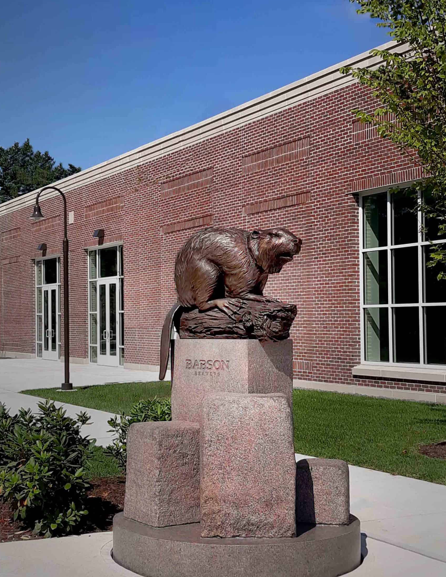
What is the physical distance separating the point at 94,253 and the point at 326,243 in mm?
12425

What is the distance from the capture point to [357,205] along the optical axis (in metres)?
16.3

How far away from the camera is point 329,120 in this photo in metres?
16.9

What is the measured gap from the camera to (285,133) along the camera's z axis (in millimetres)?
18156

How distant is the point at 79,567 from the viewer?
5.53m

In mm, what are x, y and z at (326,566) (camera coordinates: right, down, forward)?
(697, 1879, 5246)

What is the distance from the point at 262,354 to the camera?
5.96 meters

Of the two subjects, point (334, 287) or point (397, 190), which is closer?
point (397, 190)

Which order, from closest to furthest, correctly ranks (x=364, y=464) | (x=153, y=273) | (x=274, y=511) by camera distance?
(x=274, y=511) < (x=364, y=464) < (x=153, y=273)

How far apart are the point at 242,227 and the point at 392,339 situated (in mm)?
5301

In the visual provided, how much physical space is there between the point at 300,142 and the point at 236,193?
101 inches

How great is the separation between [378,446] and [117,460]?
12.1 feet

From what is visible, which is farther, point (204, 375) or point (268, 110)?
point (268, 110)

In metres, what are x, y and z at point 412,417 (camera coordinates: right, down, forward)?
(3.11, 2.11, 12.73)

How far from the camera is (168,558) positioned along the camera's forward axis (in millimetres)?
5218

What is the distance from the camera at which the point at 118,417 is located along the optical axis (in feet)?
42.0

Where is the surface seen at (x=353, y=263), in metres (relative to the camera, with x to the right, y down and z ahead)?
(2.72, -0.51, 16.24)

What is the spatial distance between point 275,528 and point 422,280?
10.4 metres

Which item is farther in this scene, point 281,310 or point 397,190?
point 397,190

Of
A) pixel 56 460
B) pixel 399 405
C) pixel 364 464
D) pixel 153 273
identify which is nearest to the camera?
pixel 56 460

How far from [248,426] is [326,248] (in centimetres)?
1182

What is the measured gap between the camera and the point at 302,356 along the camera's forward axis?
694 inches

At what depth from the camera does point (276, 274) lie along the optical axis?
61.9 ft
